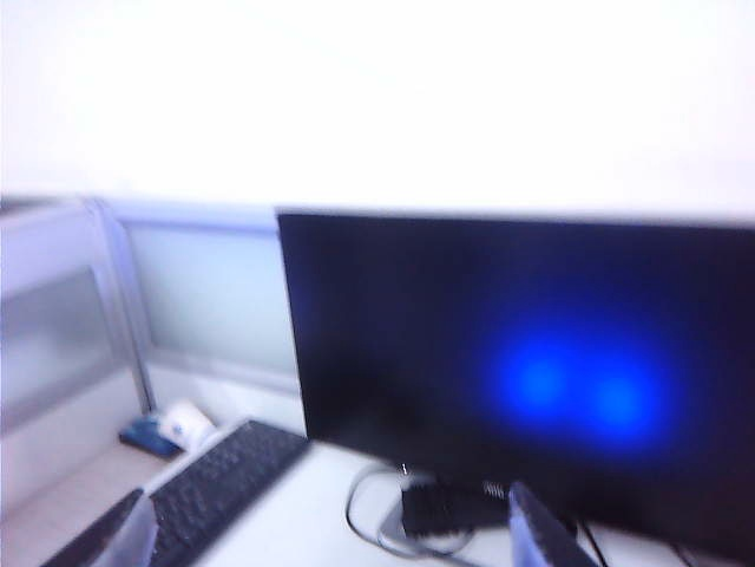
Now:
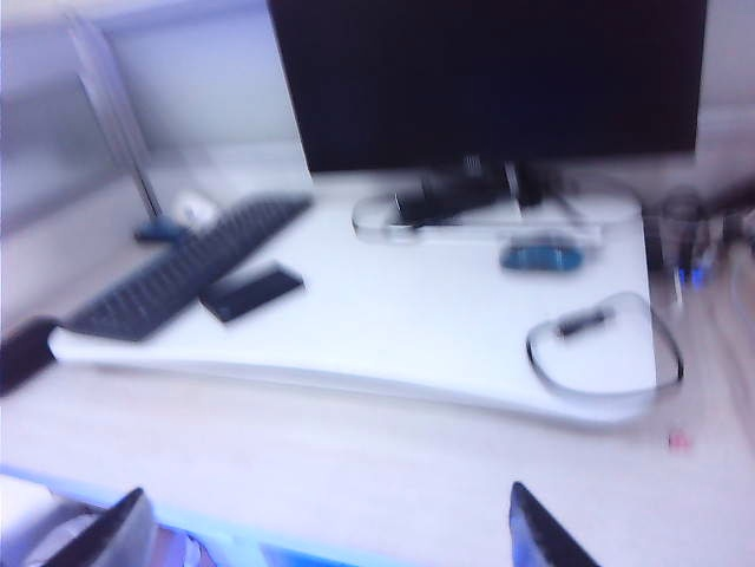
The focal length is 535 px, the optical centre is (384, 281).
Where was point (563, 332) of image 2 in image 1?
out of view
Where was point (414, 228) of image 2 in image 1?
[416, 542]
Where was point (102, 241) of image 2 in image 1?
[79, 446]
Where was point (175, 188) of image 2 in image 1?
[171, 393]
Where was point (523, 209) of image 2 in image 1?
hidden
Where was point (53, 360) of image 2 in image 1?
out of view
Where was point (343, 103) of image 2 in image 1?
[353, 384]
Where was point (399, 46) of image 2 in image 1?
[421, 351]
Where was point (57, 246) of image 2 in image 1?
[24, 458]
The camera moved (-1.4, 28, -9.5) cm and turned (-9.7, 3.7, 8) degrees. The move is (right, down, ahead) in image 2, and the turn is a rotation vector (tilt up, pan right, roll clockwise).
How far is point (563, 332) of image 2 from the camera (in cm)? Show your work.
In image 1: out of view, so can't triangulate
Depth by eye ~ 52.8 cm
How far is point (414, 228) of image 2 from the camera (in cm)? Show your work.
In image 1: (416, 542)
Lens distortion: small
With the camera's turn undone = (416, 542) rotated by (9.7, -3.7, -8) degrees = (408, 433)
Shift in y = 433 - 228 = 205 px
Pixels from centre = 433 - 281 = 152 px
Depth = (focal length * move down - pixels from centre * move ahead) / shift = (535 * 28 - 152 * (-9.5)) / 205 = (14980 - (-1444)) / 205 = 16424 / 205 = 80.1 cm
